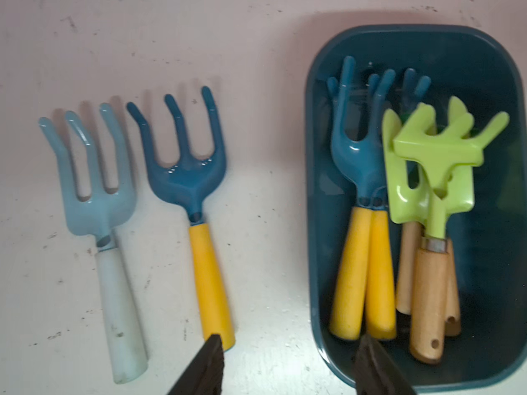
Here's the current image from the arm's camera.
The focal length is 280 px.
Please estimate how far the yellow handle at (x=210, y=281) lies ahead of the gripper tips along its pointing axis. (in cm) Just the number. 11.7
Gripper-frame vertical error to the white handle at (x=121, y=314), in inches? down by 3.9
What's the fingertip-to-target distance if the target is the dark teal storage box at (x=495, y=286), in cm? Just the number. 21.7
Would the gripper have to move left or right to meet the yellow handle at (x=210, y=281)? left
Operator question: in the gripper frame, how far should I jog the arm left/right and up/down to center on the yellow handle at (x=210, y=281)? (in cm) left by 6.6; down by 8.0
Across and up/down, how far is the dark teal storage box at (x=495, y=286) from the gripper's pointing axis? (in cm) right by 16.9; down by 7.9
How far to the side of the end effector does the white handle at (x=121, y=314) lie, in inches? left by 5.4
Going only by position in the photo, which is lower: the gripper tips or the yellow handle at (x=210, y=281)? the gripper tips
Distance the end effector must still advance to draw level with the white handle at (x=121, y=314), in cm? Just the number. 10.0
